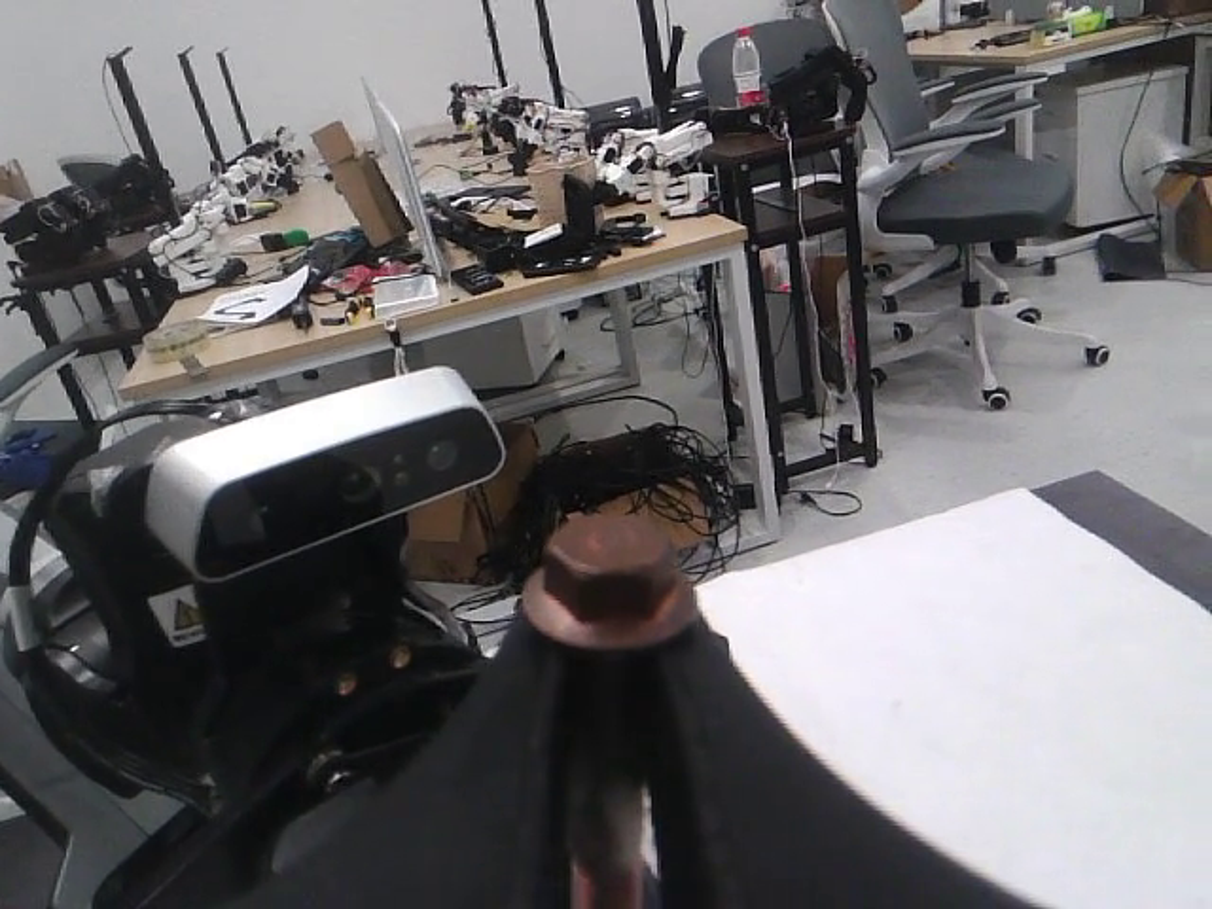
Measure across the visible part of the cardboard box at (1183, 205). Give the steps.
Real size ≈ 26.6 cm
Opposite edges: (1183, 175), (1183, 258)
Apparent size = 258 − 175 = 83 px
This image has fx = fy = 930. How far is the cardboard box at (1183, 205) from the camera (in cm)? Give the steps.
Depth = focal length × real size ÷ apparent size = 930 × 26.6 ÷ 83 = 298.0 cm
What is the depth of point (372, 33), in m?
3.86
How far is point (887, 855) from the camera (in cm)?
6.6
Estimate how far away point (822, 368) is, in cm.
266.3
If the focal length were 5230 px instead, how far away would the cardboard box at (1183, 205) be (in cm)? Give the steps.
Depth = focal length × real size ÷ apparent size = 5230 × 26.6 ÷ 83 = 1676.1 cm
